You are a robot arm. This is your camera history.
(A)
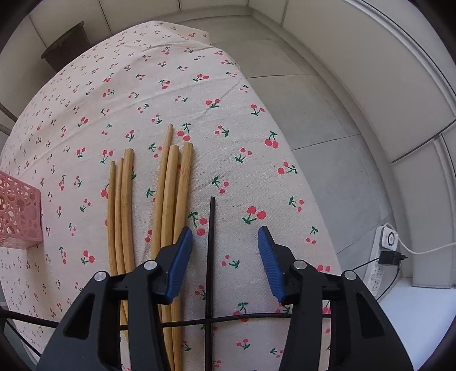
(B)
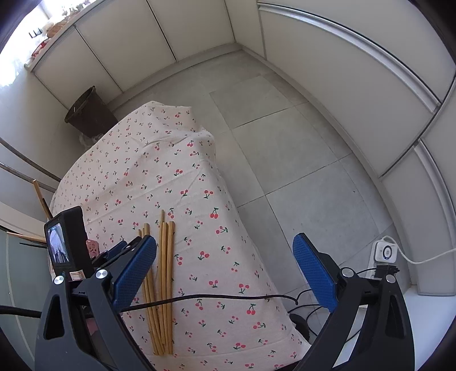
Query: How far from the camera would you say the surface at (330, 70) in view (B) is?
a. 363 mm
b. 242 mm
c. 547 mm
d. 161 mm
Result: a.
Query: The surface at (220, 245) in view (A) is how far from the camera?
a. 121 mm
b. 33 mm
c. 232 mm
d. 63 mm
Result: a.
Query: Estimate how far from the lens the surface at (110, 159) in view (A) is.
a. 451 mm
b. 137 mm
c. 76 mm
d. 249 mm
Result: b.
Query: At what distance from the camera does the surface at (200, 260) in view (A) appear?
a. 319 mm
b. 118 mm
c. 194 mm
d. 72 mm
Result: b.
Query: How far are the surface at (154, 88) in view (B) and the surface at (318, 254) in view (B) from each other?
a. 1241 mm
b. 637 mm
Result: a.
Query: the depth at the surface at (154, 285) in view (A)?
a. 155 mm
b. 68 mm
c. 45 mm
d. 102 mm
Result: b.
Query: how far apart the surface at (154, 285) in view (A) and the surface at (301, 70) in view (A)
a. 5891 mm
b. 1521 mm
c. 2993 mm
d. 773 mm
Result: d.
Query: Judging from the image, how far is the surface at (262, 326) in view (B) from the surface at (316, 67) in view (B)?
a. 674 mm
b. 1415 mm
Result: a.
